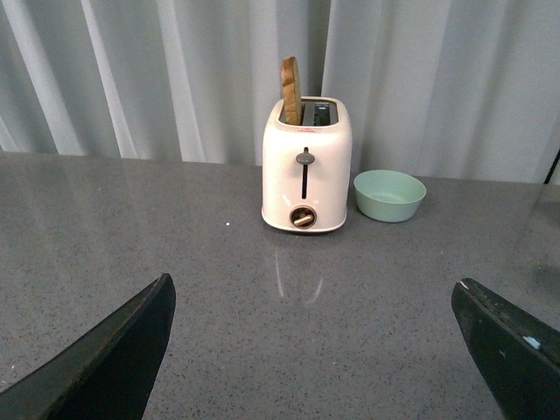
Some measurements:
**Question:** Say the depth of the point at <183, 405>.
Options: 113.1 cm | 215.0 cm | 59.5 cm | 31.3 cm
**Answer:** 31.3 cm

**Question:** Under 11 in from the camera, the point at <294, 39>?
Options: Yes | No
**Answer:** No

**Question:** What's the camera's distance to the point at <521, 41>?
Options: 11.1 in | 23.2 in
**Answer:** 23.2 in

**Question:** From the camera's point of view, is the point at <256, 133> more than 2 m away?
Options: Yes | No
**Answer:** No

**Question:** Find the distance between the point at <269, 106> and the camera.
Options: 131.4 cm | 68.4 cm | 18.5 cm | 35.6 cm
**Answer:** 68.4 cm

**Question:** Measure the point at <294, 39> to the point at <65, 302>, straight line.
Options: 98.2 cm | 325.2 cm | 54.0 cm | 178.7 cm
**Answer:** 54.0 cm

